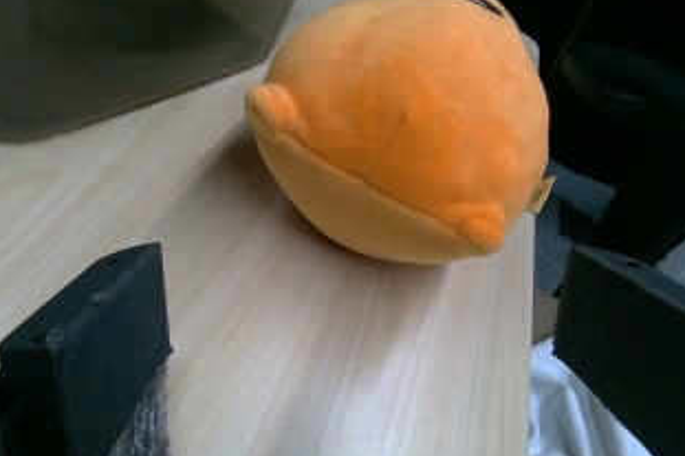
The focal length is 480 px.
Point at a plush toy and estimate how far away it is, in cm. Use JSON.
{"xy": [399, 111], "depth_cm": 16.8}
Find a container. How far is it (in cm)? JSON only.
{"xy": [38, 51], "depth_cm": 18.6}
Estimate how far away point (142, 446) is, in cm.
13.2
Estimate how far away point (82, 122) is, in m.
0.229
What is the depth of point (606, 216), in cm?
50.0
